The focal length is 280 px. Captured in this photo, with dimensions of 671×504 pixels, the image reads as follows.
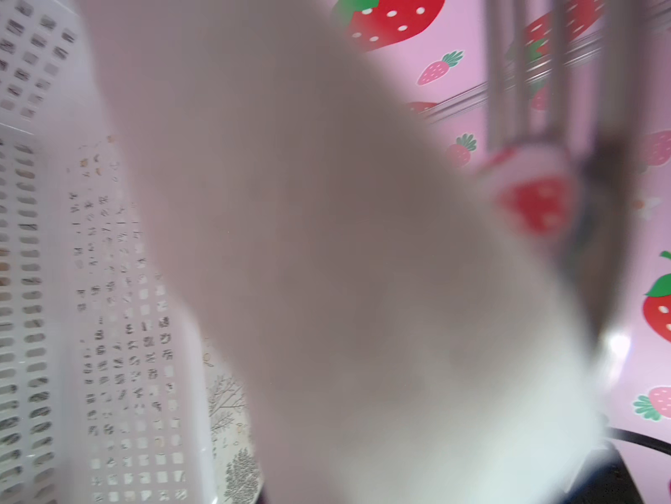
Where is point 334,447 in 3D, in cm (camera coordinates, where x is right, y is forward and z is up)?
(0.0, 7.4, -4.9)

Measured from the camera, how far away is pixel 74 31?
17.5 centimetres

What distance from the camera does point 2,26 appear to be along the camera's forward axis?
0.159 meters

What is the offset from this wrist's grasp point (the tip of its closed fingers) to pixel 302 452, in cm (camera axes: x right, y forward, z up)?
(-0.5, 0.9, -1.4)

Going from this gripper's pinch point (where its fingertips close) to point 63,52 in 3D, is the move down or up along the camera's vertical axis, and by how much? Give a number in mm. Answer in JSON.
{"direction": "up", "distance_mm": 179}

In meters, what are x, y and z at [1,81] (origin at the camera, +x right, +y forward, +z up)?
(-0.240, 0.192, 0.115)

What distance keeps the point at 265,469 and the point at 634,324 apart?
0.857 metres

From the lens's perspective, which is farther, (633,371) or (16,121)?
(633,371)

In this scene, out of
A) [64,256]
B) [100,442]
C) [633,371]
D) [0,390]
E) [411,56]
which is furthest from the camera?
[633,371]

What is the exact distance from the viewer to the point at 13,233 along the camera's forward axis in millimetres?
189

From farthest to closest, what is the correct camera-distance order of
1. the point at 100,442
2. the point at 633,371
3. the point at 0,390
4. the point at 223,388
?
1. the point at 633,371
2. the point at 223,388
3. the point at 100,442
4. the point at 0,390

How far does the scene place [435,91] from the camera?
70.4 centimetres

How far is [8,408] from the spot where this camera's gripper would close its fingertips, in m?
0.225

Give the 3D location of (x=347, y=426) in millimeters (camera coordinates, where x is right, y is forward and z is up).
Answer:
(3, 76, -45)

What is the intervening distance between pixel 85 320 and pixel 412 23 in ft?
1.899

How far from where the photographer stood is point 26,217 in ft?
0.648

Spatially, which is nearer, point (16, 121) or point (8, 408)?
point (8, 408)

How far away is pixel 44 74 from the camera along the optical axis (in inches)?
7.58

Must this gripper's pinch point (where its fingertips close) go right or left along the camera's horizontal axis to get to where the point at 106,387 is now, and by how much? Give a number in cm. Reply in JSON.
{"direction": "left", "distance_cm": 16.4}

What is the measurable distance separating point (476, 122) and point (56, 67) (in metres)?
0.800

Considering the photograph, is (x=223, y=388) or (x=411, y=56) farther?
(x=411, y=56)

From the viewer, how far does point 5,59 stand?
0.579 ft

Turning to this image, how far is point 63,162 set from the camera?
0.226 meters

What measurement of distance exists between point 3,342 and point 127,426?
0.097m

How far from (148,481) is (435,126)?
0.850m

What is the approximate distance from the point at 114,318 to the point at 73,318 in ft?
0.132

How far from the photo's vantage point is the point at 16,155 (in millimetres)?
201
